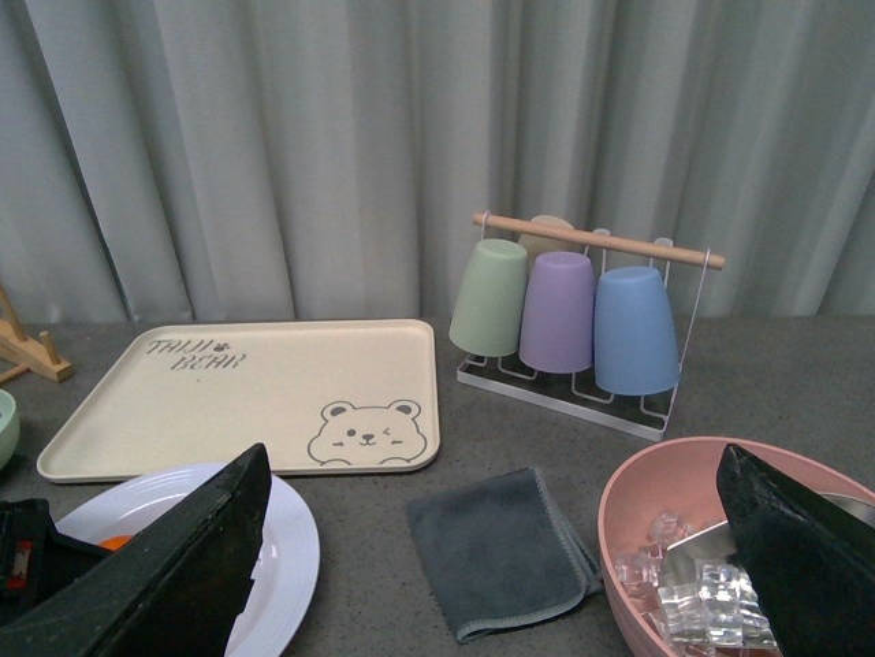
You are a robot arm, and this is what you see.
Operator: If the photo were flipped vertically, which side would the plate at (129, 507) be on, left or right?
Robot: Left.
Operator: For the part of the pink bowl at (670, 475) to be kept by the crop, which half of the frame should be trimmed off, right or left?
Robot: Left.
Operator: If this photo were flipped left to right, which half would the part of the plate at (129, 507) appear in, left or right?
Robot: Right.
